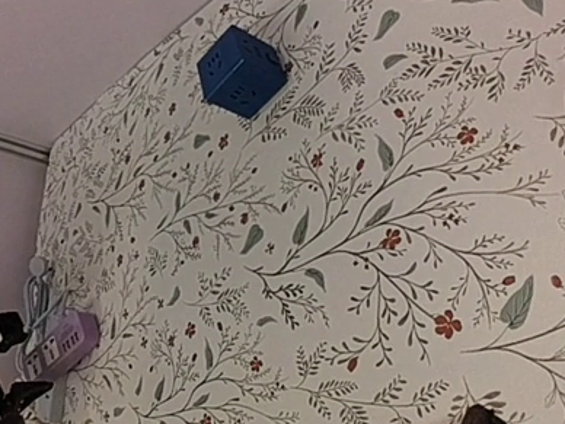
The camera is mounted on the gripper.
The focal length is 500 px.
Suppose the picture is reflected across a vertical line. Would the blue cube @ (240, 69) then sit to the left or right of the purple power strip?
Left
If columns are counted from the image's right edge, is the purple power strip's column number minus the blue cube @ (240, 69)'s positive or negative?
Positive
